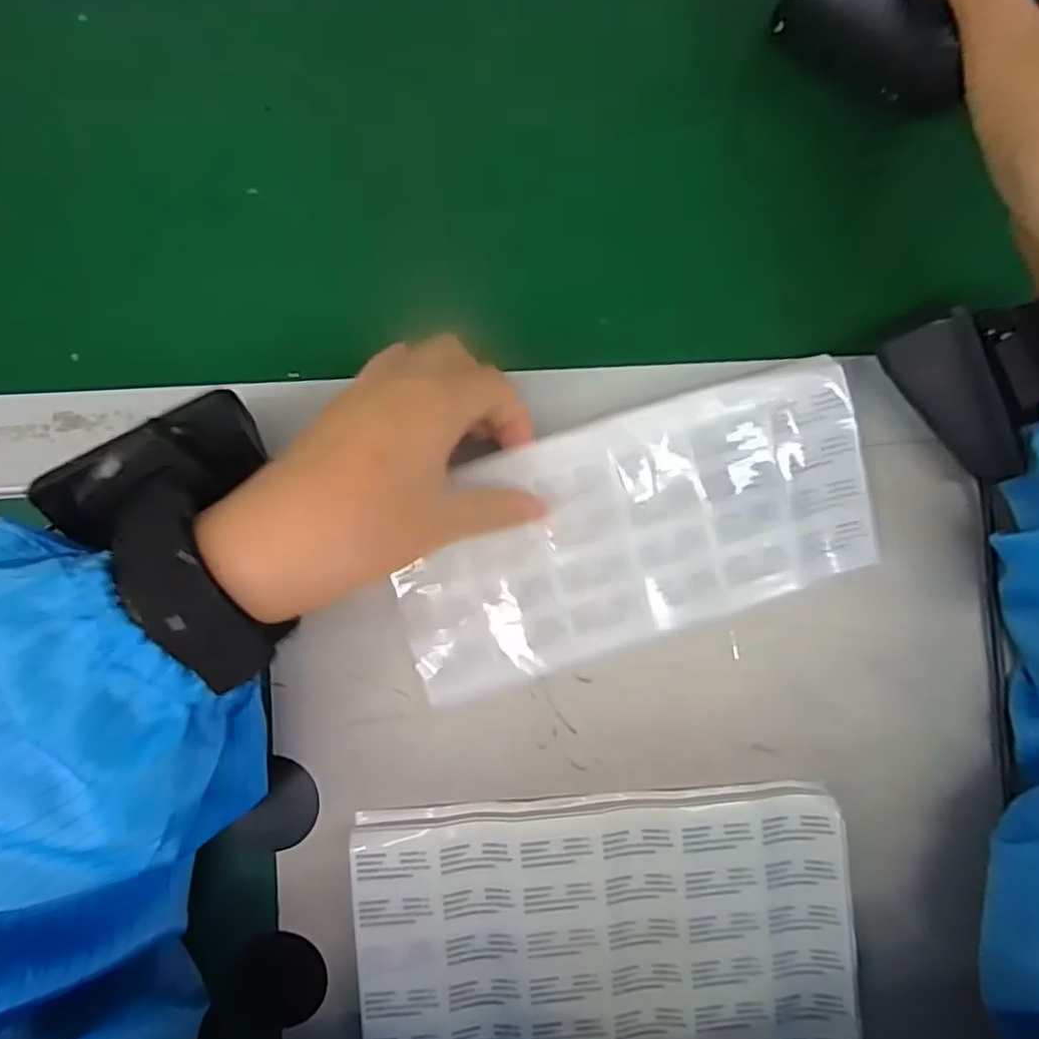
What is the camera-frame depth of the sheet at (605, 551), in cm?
25.8
